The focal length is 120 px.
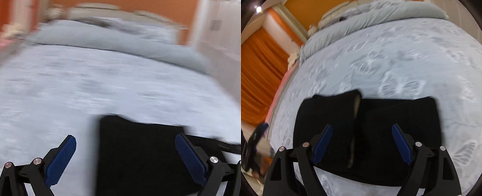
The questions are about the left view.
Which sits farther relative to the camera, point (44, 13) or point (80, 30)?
point (44, 13)

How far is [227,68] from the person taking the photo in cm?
123.7

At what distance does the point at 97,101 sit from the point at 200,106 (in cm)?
47.0

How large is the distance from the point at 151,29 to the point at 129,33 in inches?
10.44

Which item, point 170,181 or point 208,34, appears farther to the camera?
point 208,34

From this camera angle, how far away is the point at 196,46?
6.525ft

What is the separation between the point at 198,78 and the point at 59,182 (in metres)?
1.026

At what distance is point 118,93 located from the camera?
47.5 cm

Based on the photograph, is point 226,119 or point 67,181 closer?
point 67,181

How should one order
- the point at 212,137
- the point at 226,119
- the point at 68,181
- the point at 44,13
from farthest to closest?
the point at 44,13
the point at 226,119
the point at 212,137
the point at 68,181

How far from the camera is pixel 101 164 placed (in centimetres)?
24.3

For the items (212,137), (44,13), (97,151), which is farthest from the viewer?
(44,13)

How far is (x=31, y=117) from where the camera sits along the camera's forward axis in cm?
30.2

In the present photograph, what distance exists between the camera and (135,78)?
0.602 m

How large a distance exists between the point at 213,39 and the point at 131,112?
217.8 cm

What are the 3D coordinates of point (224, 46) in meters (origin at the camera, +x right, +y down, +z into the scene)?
(1.592, -0.817, 1.248)

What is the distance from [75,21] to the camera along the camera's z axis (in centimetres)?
111.1

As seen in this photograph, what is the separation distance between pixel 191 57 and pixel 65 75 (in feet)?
3.296

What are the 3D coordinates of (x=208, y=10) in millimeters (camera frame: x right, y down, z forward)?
(1680, -1705, 1429)

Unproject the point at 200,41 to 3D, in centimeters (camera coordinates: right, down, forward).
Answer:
(157.4, -113.8, 186.3)

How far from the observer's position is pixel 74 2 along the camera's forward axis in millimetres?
1520

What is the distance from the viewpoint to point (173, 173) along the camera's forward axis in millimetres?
233

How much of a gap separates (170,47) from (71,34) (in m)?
0.866
